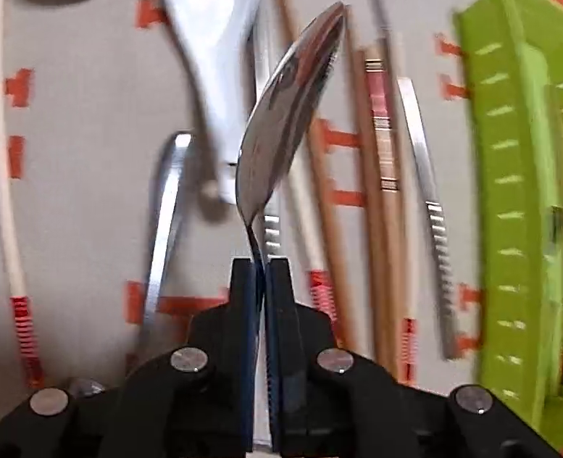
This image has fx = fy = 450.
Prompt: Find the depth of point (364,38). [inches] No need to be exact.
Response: About 9 in

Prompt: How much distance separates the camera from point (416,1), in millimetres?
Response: About 240 mm

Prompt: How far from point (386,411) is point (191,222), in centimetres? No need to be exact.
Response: About 12 cm

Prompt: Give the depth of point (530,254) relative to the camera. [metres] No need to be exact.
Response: About 0.22 m

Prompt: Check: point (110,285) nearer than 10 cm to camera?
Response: No

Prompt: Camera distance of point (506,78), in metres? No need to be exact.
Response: About 0.23 m

